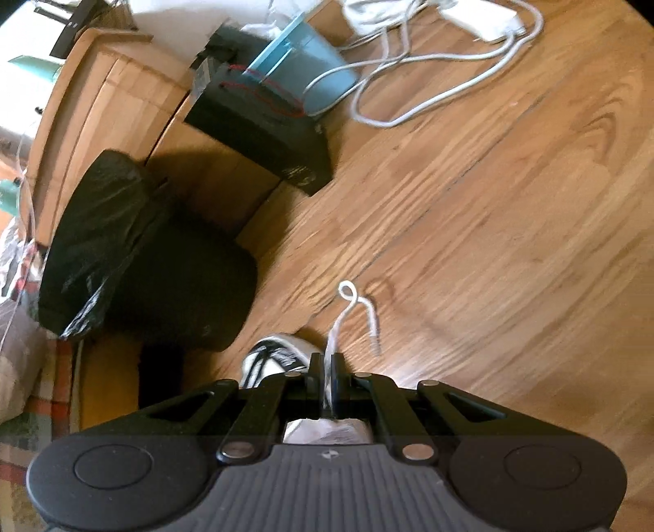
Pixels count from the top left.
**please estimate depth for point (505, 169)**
Around 224 mm.

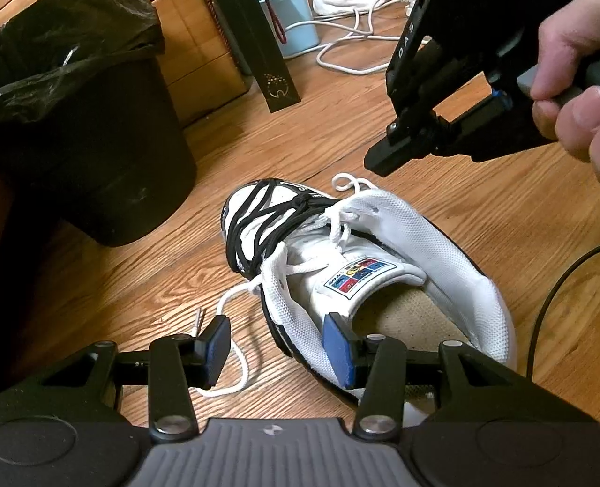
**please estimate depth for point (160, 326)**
Around 311 mm.

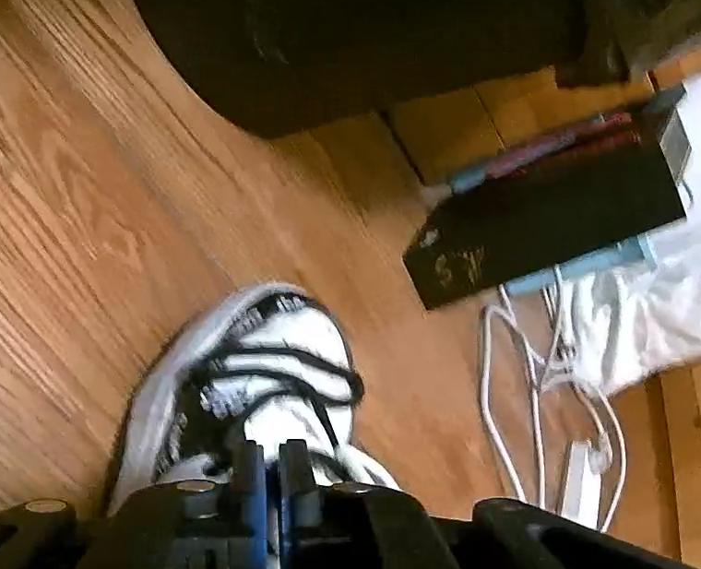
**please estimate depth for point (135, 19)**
Around 335 mm.

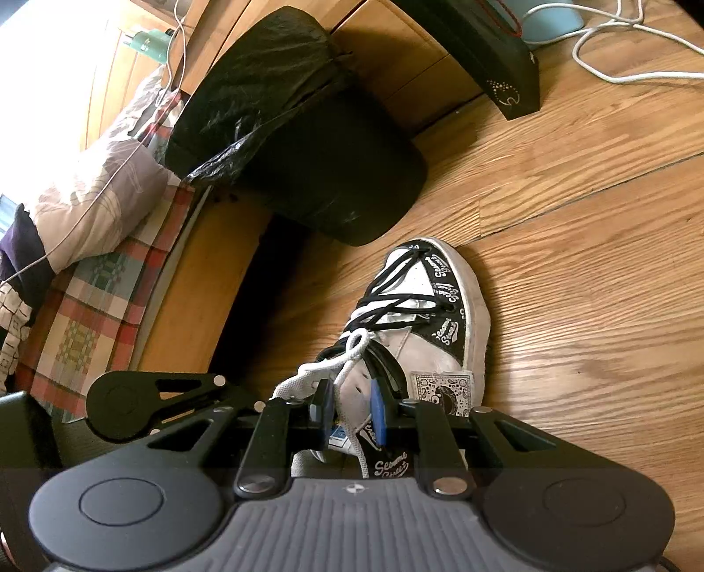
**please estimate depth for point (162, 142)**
Around 478 mm.

